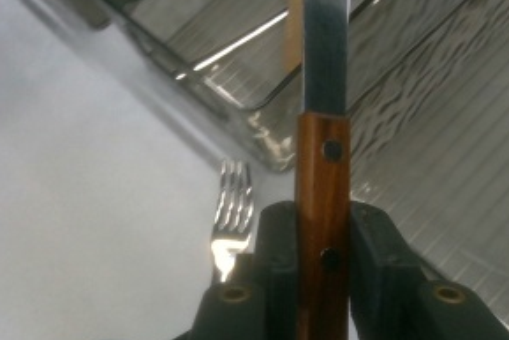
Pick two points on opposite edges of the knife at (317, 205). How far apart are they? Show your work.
Actual span ≈ 1.1 cm
Edges: (296, 205), (349, 207)
Span in pixels = √((349 − 296)² + (207 − 205)²) = 53 px
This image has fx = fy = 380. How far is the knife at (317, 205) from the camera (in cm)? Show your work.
Distance = focal length × actual span ÷ span in pixels = 380 × 1.1 ÷ 53 = 7.9 cm
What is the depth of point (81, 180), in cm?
26.5
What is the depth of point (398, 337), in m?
0.072
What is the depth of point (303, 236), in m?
0.084
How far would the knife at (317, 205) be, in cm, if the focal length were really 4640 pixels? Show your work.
Distance = focal length × actual span ÷ span in pixels = 4640 × 1.1 ÷ 53 = 96.3 cm
